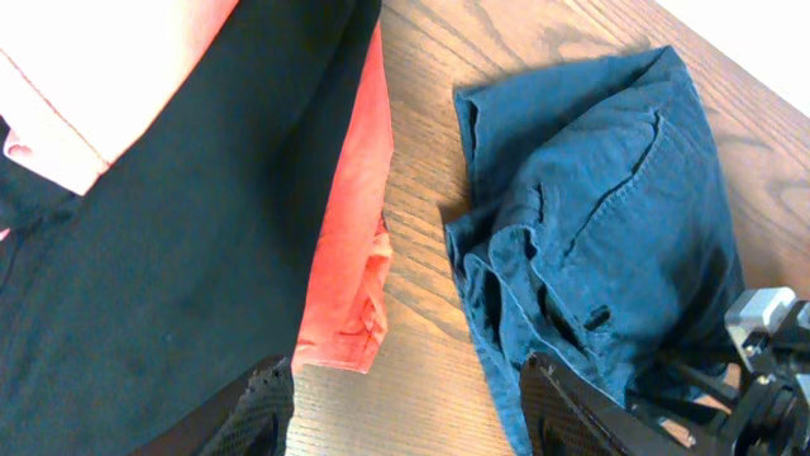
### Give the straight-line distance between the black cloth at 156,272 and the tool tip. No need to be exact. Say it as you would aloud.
seventeen centimetres

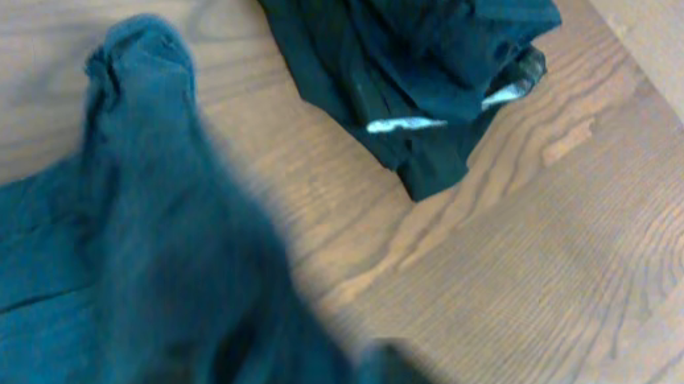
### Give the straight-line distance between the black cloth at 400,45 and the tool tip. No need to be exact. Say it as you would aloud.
thirty centimetres

